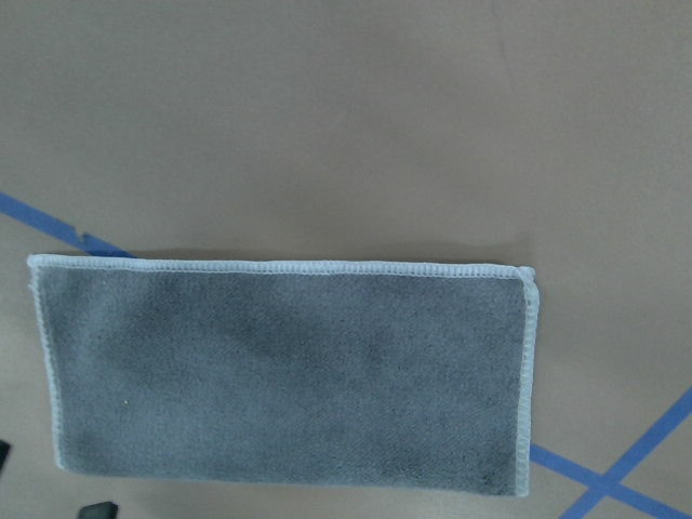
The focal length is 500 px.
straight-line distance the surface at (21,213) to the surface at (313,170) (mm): 139
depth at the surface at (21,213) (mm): 230
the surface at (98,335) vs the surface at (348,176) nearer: surface at (348,176)
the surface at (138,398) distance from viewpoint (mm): 259
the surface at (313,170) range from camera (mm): 210
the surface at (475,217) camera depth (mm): 212
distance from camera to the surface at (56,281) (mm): 240
